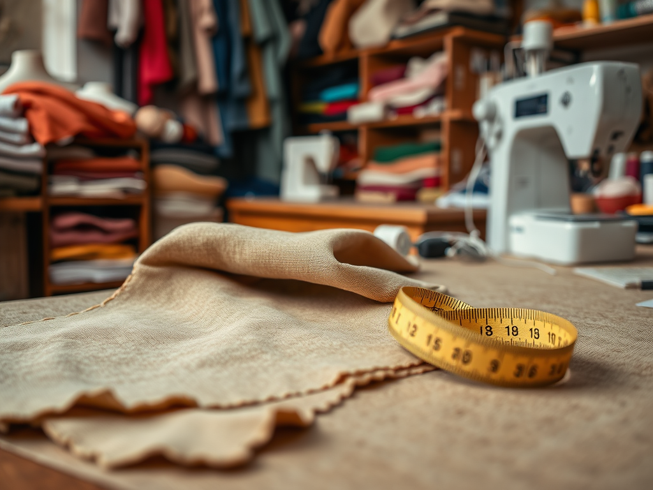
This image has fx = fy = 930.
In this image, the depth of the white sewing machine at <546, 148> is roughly 1.52 metres.
